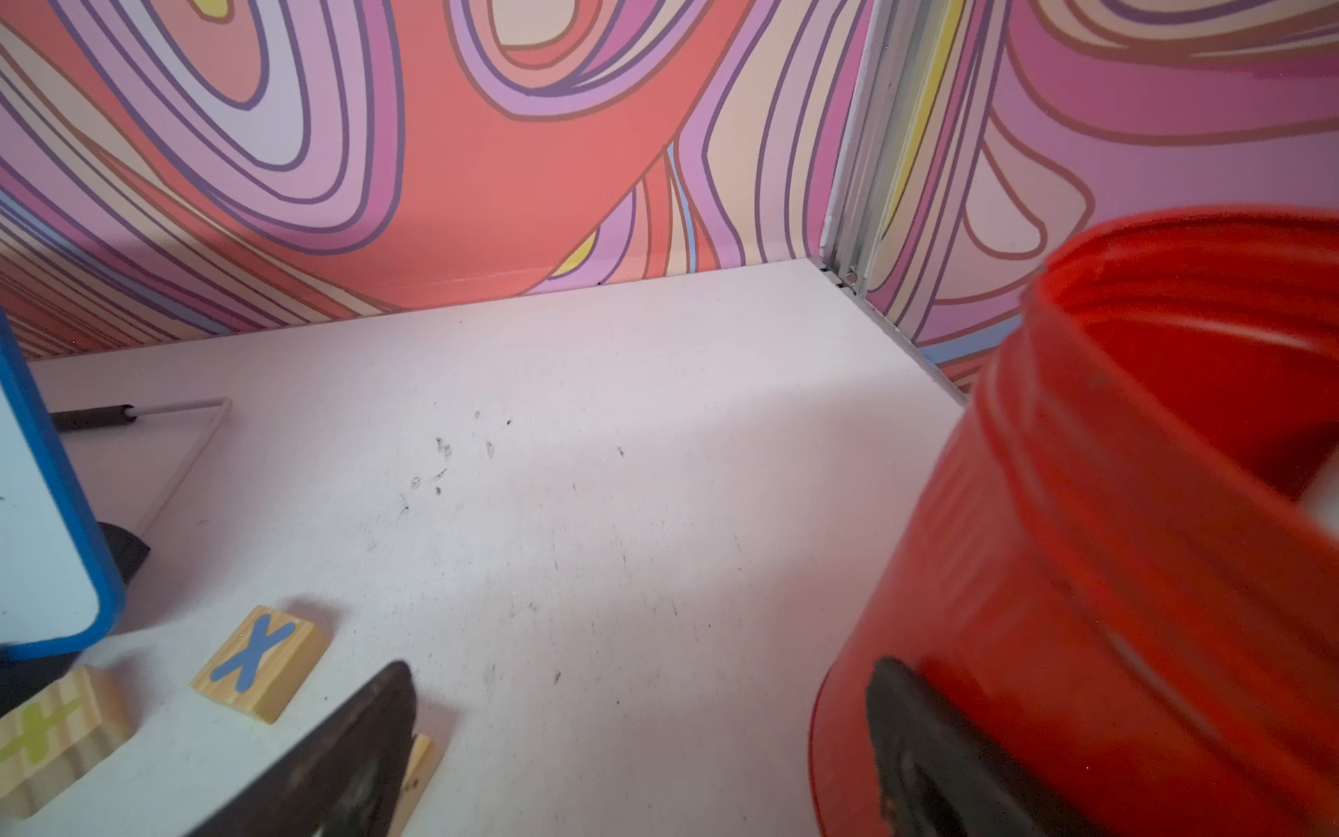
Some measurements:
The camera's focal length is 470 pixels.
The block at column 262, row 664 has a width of 3 cm.
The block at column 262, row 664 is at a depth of 17 cm.
